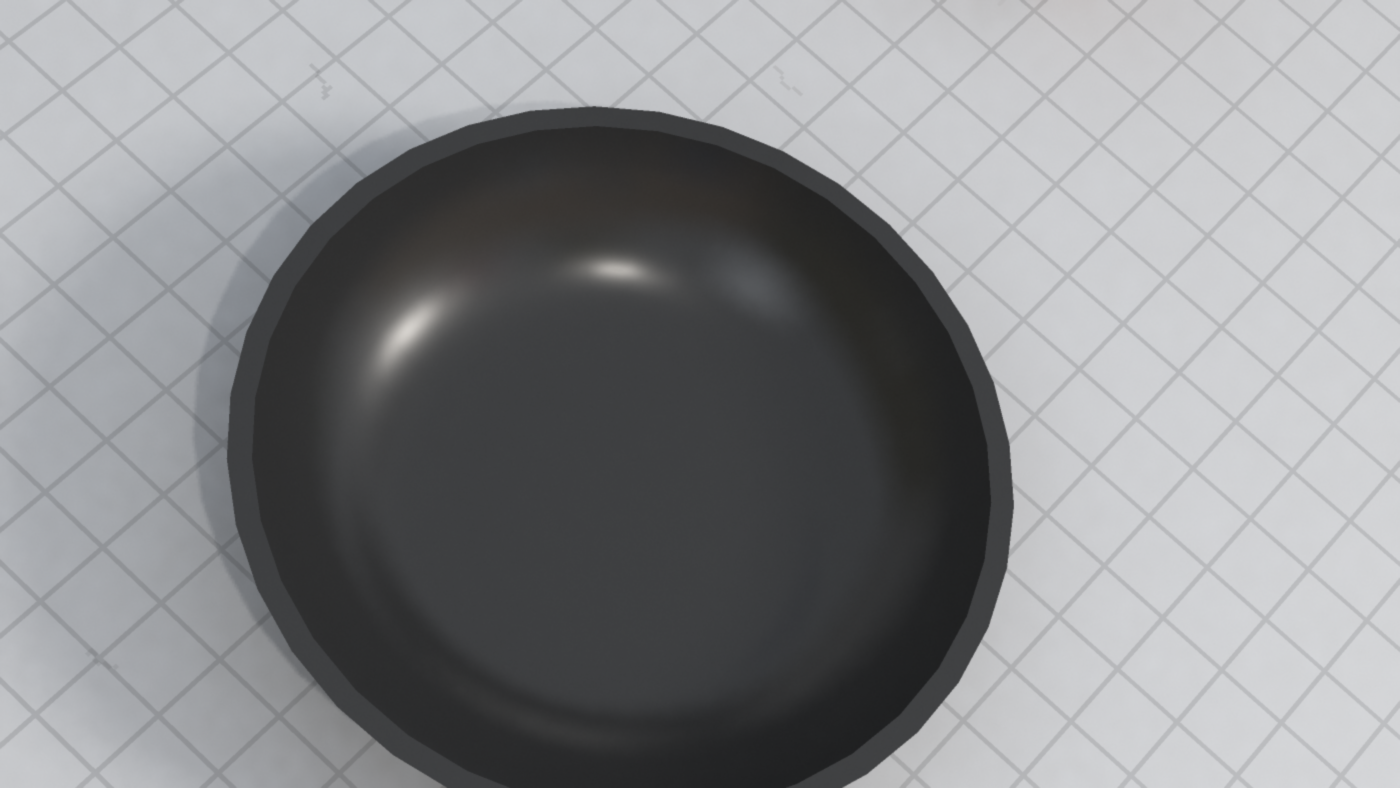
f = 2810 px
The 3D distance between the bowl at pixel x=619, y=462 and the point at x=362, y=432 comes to 3.4 cm.
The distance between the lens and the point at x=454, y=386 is 36.6 cm.
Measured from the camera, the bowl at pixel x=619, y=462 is 36.6 cm away.
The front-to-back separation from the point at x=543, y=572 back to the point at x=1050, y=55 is 5.5 cm.
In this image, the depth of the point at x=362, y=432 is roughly 35.9 cm.
